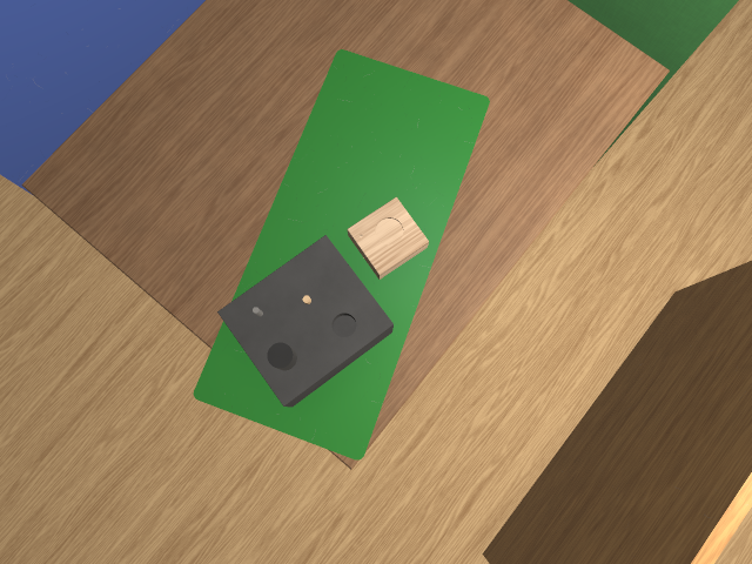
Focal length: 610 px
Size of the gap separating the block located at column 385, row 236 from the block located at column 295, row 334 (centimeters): 3.0
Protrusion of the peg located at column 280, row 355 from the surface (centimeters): 3.8
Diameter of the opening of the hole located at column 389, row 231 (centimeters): 3.9
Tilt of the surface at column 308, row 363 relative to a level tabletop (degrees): 0
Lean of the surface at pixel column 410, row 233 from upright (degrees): 90
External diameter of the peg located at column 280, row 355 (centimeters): 3.0
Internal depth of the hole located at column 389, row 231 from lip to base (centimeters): 0.4
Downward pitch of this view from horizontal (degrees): 78
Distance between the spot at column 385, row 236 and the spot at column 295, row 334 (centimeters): 18.6
